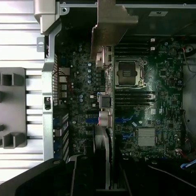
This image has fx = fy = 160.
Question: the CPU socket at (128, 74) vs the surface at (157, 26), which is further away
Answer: the CPU socket at (128, 74)

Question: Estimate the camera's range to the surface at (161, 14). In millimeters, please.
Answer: 296 mm

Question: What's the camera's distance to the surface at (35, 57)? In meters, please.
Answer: 0.407 m

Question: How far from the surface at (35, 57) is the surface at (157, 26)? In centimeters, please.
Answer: 29.6 cm

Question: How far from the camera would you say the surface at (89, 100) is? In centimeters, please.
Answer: 39.6 cm

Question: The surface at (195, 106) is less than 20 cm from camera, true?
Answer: no

